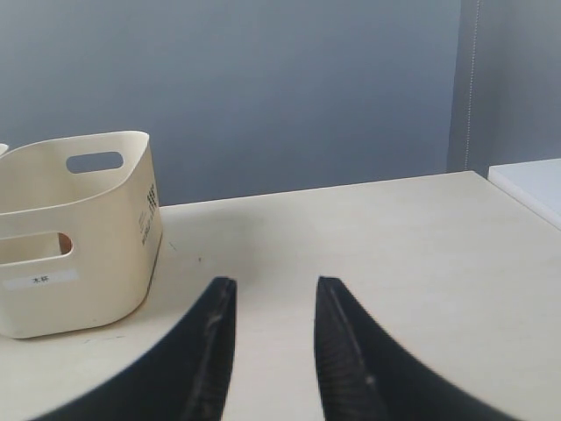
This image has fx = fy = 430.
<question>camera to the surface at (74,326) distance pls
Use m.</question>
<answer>The surface at (74,326) sits about 0.440 meters away.</answer>
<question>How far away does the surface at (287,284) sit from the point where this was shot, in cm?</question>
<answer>Depth: 48.2 centimeters.</answer>
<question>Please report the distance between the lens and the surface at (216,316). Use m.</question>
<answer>0.092 meters from the camera.</answer>
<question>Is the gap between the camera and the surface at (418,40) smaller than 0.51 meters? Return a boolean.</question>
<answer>False</answer>
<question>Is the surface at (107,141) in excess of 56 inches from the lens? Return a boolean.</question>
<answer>False</answer>
